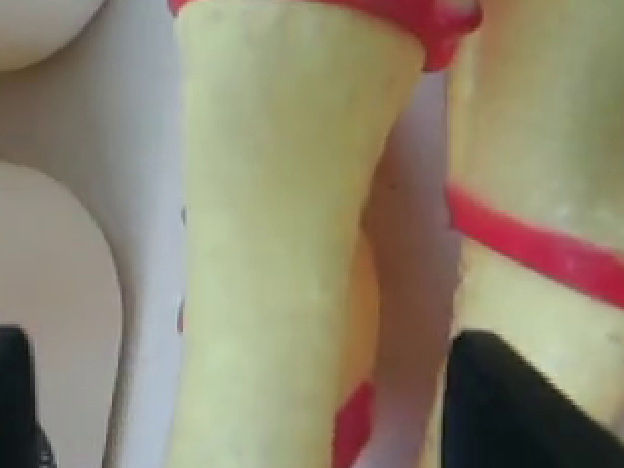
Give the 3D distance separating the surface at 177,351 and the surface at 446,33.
140 mm.
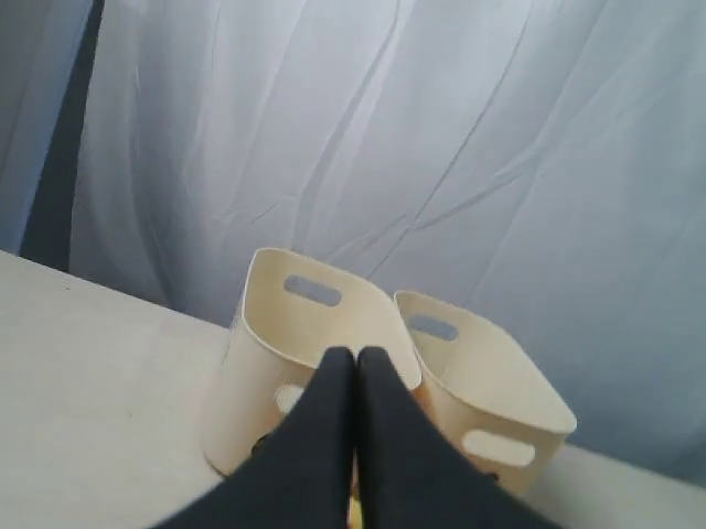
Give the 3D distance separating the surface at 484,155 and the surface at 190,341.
472 mm.
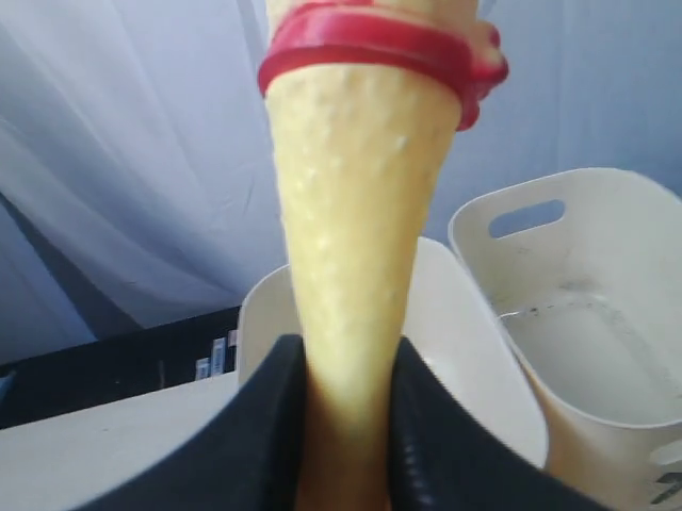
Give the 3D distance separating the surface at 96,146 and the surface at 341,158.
567 mm.
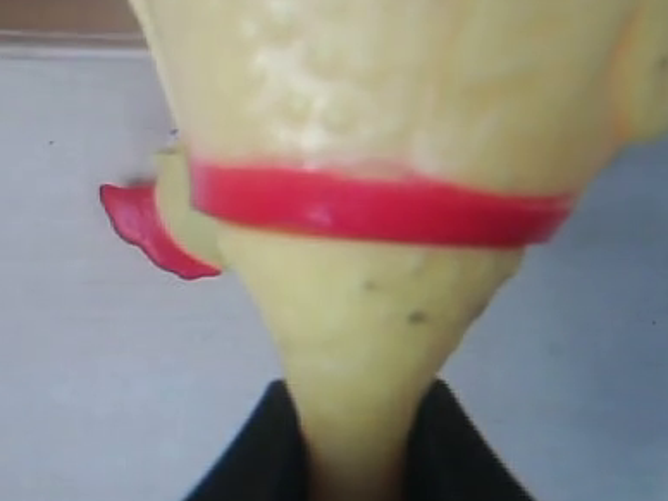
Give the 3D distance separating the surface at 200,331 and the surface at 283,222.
223 mm.
